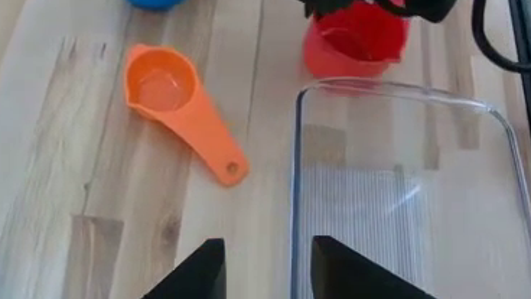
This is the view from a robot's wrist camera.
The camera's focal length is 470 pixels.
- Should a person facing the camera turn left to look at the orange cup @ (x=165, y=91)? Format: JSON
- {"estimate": "no"}
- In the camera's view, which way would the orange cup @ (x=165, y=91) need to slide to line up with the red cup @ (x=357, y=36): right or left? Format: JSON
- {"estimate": "right"}
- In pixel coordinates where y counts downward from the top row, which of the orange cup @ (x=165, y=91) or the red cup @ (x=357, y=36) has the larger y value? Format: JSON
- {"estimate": "the orange cup"}
